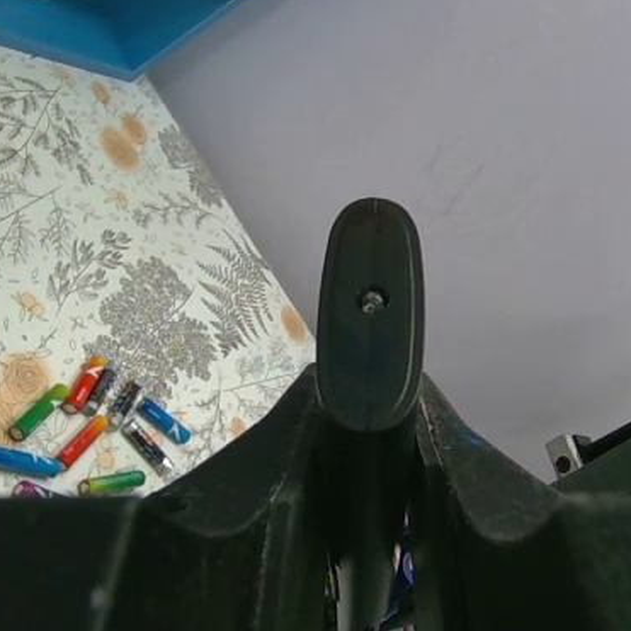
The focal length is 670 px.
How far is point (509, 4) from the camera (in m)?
0.600
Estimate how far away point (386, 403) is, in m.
0.083
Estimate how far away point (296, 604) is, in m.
0.069
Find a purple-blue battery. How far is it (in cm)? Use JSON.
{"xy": [179, 434], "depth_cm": 45.5}
